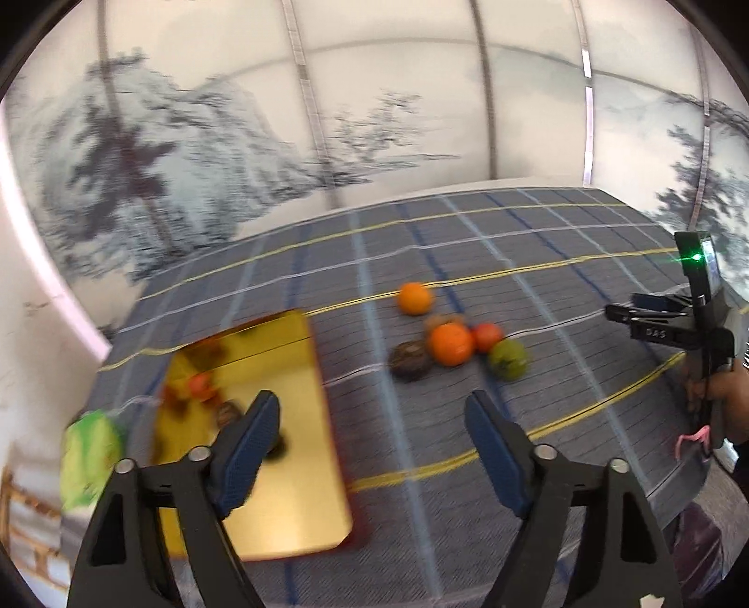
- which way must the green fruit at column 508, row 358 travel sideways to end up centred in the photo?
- left
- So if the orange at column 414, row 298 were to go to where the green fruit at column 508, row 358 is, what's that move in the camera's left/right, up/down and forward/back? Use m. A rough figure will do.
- 0.07 meters to the right, then 0.06 meters down, then 0.09 meters back
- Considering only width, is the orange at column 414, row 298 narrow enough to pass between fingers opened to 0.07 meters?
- yes
